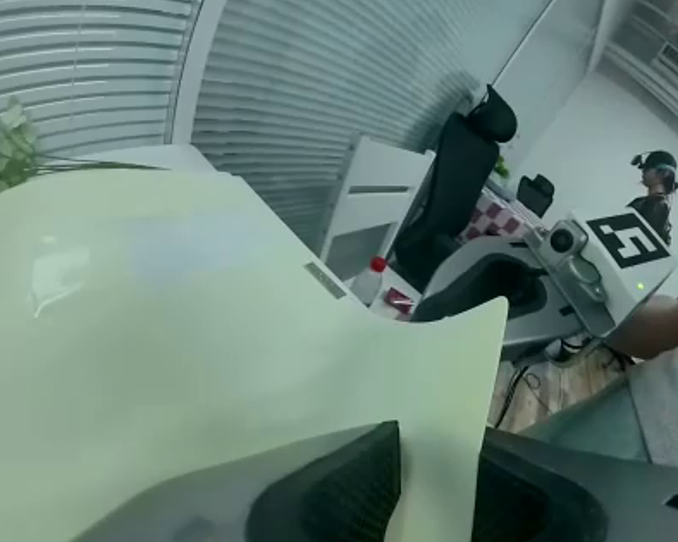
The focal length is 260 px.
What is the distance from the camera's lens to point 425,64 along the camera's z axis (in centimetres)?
63.5

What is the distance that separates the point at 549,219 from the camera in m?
2.544

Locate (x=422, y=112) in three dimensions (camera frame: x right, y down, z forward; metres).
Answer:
(0.256, -0.555, 0.801)

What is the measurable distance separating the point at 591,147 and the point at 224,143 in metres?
3.705

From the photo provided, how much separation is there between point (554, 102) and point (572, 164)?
0.949 meters

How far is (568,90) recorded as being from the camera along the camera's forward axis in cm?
174.1

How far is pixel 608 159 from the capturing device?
192.3 centimetres

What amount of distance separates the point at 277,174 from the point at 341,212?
0.621 feet

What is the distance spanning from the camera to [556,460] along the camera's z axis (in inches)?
1.68

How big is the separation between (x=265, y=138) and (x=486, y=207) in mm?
1191

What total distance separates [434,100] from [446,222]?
0.529m

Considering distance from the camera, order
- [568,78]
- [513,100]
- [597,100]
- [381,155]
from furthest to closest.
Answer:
[597,100], [568,78], [513,100], [381,155]

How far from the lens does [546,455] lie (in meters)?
0.046

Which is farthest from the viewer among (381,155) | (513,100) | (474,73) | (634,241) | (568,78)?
(568,78)

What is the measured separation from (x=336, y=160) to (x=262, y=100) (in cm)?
29.8

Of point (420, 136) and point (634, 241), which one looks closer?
point (634, 241)

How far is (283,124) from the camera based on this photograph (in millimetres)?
542

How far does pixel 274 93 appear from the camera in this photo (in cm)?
47.5

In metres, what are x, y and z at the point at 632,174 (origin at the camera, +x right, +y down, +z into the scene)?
(3.332, -1.326, 1.761)

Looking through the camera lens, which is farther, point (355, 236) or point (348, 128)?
point (355, 236)

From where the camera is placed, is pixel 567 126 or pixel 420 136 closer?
pixel 420 136

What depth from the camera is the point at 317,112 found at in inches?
22.50

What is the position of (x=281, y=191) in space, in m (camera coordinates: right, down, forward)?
(-0.151, -0.202, 0.681)
